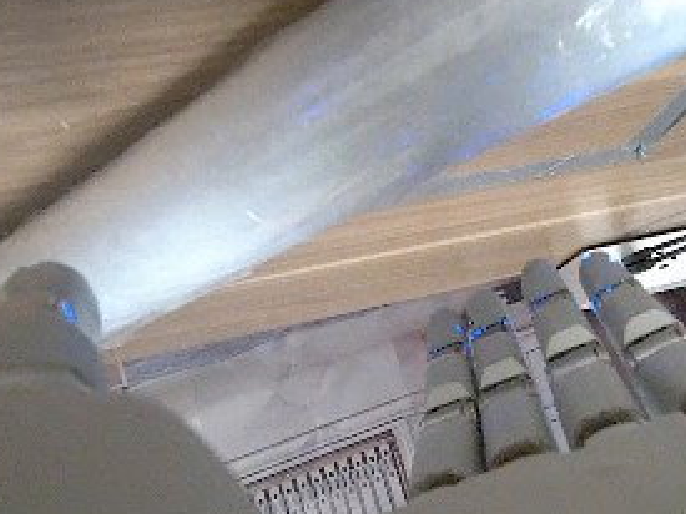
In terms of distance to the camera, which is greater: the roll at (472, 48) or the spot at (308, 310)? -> The spot at (308, 310), by depth.
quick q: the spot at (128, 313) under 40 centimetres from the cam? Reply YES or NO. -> YES
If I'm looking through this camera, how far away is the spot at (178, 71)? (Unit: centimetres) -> About 16.5 centimetres from the camera.
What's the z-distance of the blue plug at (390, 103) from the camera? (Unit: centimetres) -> The camera can't see the blue plug from here.
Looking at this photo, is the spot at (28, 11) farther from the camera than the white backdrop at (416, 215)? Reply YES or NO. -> I'd need a view that shows the white backdrop, and this one doesn't.
